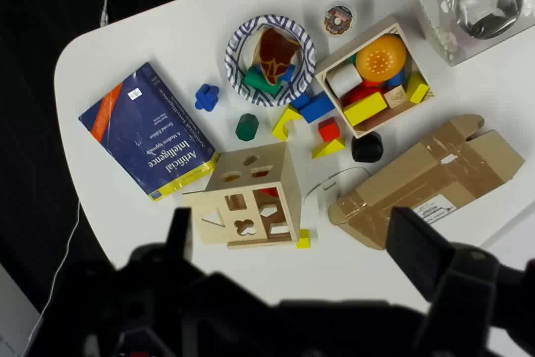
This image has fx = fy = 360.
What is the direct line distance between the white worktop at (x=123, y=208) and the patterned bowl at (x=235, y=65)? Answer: about 47.6 cm
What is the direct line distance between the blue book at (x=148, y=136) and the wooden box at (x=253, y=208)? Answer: about 25.5 cm
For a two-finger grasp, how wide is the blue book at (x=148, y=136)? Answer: about 23.6 cm
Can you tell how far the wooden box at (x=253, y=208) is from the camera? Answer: about 65.9 cm
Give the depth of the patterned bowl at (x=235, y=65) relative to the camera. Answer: about 63.7 cm
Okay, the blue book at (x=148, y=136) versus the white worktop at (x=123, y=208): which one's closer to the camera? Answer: the blue book
